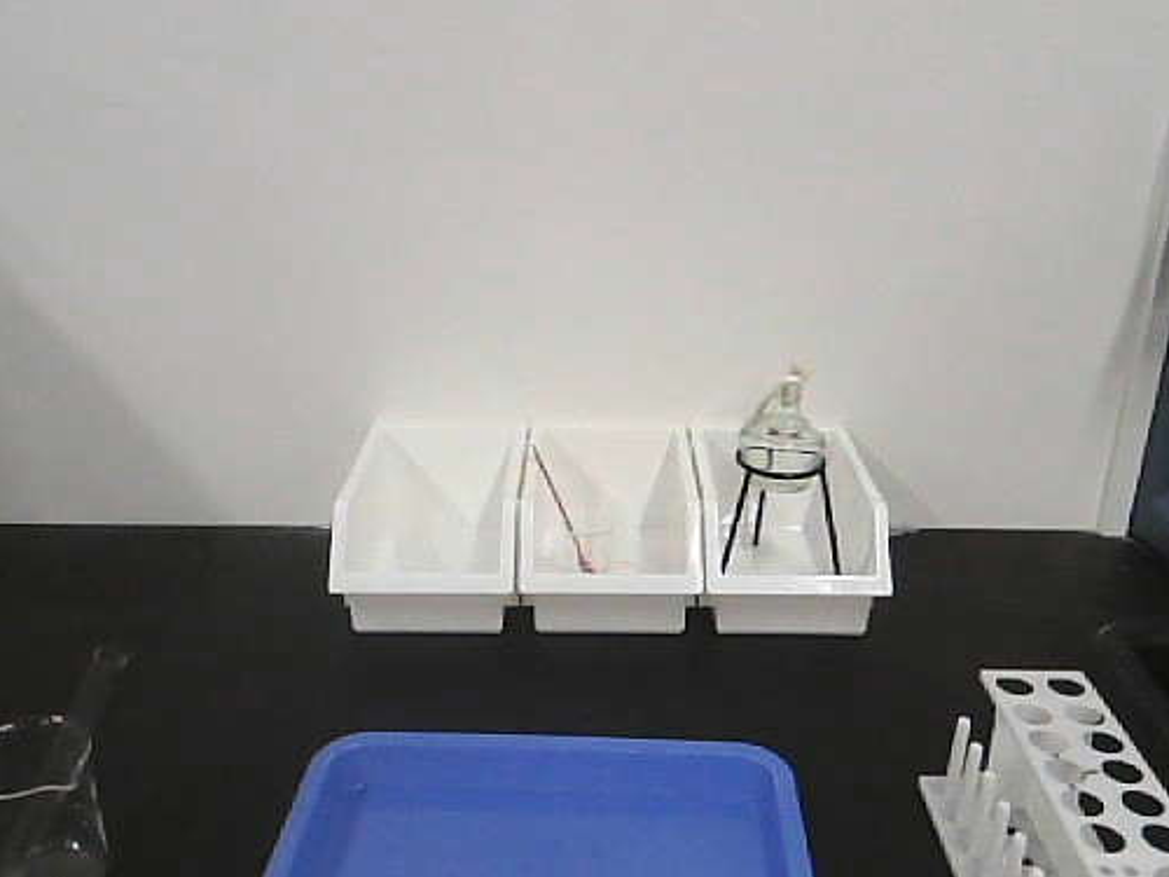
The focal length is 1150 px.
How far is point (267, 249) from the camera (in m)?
1.074
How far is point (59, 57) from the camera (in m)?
1.008
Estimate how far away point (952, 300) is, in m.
1.089
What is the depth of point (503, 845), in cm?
76.2
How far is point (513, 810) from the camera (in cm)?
79.5
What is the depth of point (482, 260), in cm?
107.5
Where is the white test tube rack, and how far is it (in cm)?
(1086, 873), 62.0 cm
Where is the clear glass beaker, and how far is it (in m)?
(45, 836), 0.729 m
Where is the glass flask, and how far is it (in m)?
(784, 443), 1.018 m
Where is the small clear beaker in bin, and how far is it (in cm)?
(571, 546), 111.4 cm
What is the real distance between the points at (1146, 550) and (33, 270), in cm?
110.8
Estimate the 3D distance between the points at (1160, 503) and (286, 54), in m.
0.920
